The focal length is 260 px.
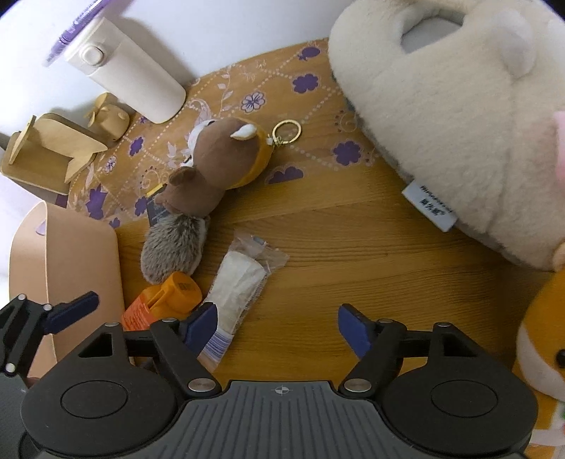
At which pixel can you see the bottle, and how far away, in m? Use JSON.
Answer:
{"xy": [166, 300], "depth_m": 0.201}

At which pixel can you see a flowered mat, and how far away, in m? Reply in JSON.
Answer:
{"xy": [283, 88], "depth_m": 0.253}

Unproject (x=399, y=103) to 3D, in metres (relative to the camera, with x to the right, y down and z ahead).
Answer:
(0.068, -0.084, 0.126)

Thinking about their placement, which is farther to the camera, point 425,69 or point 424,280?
point 424,280

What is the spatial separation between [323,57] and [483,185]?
0.242m

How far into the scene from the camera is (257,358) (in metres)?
0.219

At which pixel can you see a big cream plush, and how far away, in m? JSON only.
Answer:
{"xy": [452, 117], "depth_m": 0.102}

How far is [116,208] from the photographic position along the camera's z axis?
1.011 ft

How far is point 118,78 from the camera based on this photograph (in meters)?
0.203

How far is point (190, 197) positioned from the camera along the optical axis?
20.9 cm

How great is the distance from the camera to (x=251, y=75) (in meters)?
0.270

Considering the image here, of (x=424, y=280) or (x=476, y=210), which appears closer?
(x=476, y=210)

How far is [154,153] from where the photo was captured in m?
0.298

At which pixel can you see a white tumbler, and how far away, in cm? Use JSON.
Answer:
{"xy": [134, 74], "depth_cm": 21.3}

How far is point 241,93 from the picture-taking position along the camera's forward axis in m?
0.270

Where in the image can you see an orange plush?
(544,343)

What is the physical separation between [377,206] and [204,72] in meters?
0.291

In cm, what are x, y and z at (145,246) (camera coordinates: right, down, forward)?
(-13.2, 0.0, 23.0)

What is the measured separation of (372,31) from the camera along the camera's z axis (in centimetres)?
14.1

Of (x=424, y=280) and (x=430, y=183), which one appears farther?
(x=424, y=280)

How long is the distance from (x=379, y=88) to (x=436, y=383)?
0.527 feet

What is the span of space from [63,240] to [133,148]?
181mm

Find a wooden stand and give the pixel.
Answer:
[49, 155]
